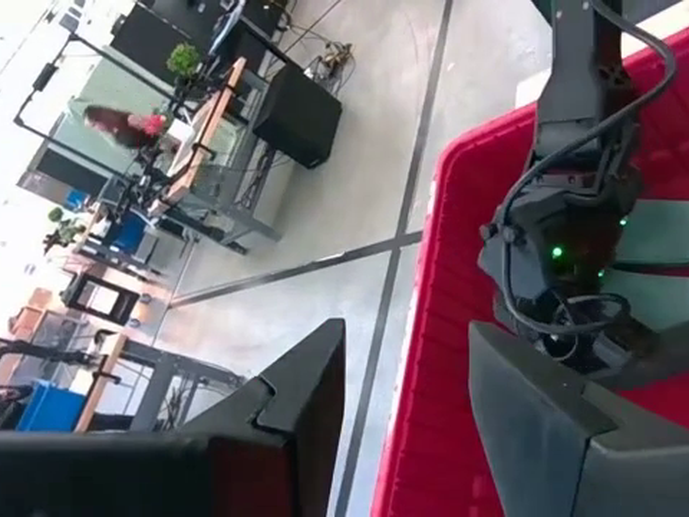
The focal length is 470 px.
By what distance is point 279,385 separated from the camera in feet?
0.240

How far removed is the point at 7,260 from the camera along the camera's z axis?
458.2 cm

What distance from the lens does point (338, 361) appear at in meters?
0.091

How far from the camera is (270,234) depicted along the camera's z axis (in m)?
3.877

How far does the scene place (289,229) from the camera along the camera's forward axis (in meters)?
3.824

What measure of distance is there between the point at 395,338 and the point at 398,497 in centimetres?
178.6

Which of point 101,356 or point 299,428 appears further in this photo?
point 101,356

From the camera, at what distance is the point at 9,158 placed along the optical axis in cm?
461.5

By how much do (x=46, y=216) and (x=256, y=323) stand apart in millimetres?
2775

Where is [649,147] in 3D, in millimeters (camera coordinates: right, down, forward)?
(363, -132, 529)

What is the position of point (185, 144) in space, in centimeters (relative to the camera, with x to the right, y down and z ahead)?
(-135.9, -98.2, 409.5)

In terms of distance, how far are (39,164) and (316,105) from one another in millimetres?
2750

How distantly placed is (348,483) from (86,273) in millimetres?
3854

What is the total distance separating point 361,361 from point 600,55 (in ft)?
6.983

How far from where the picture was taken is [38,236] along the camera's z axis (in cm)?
473.6

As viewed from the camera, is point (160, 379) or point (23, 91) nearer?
point (160, 379)

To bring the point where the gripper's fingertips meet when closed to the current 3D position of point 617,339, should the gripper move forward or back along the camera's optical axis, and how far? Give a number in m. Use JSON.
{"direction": "forward", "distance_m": 0.269}

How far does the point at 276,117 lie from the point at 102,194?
6.797 feet

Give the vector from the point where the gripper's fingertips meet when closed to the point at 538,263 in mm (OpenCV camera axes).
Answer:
(145, -16, 269)

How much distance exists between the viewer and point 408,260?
2429 millimetres

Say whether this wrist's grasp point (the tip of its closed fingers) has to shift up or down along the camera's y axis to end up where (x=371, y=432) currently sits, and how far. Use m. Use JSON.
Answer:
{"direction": "down", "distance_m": 0.769}

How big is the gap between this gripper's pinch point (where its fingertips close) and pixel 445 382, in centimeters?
46.4

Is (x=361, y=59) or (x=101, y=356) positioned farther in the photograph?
(x=361, y=59)

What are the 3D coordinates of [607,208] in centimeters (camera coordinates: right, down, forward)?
(20.5, -3.9, 34.9)

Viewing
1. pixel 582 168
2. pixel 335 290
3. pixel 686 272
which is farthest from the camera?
pixel 335 290

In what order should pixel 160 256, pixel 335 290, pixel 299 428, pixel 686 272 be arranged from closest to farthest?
pixel 299 428
pixel 686 272
pixel 335 290
pixel 160 256

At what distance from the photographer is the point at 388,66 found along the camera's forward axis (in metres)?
3.719
